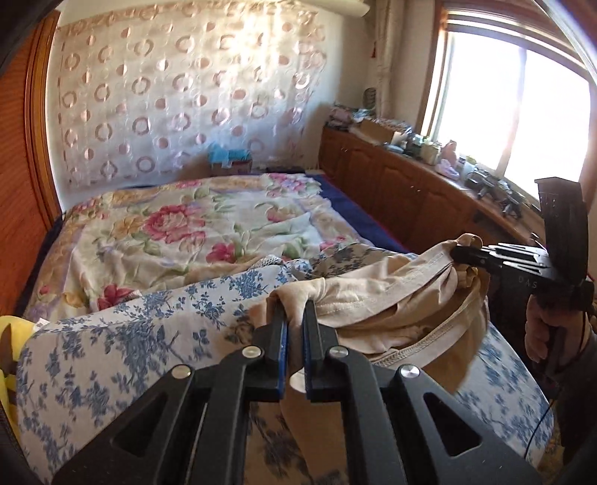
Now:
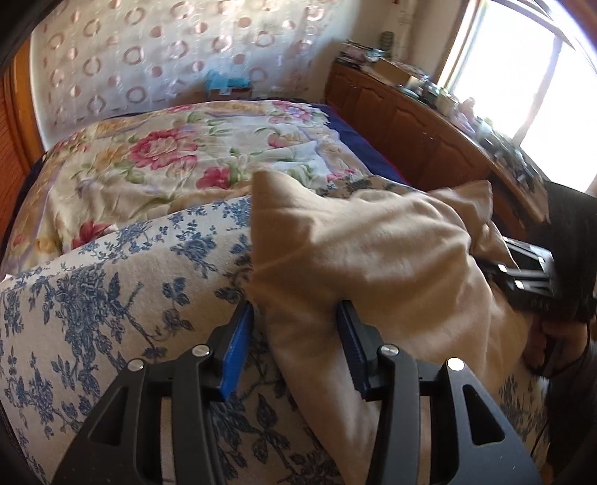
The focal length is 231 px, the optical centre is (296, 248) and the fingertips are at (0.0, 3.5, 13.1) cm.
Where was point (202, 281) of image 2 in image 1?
[217, 331]
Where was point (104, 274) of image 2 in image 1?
[153, 325]
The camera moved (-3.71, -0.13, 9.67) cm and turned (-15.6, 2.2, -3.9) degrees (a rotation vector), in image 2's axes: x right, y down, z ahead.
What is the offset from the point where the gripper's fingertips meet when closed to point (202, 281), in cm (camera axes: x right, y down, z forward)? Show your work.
Match in image 1: (217, 331)
Lens distortion: too large to triangulate
Depth by eye ≈ 13.2 cm
Right of the camera ≈ -5.8 cm
Down from the camera ≈ 2.1 cm
From the fingertips = (right, down, depth) - fingertips = (-5.8, 2.1, 13.2) - (0.0, 3.5, 13.1) = (-5.8, -1.4, 0.1) cm
Would closing now pinch that exact spot? no
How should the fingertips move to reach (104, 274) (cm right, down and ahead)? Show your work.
Match in image 1: (153, 325)
Lens distortion: too large to triangulate
Depth by eye ≈ 11.5 cm
Right of the camera ≈ -13.1 cm
Down from the camera ≈ 1.8 cm
From the fingertips = (right, down, depth) - fingertips = (-13.1, 1.8, 11.5) - (0.0, 3.5, 13.1) = (-13.1, -1.7, -1.6) cm
Would closing now pinch that exact spot? no
